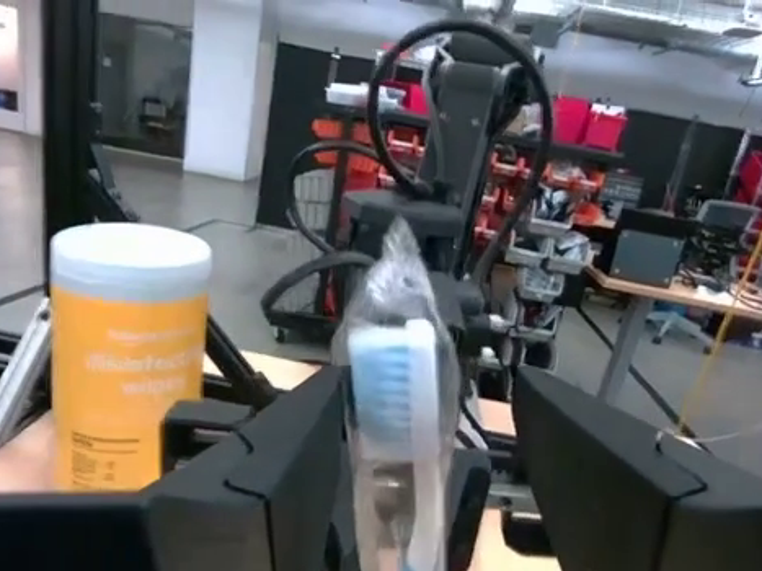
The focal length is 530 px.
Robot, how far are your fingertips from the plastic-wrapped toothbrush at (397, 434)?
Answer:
1.2 cm
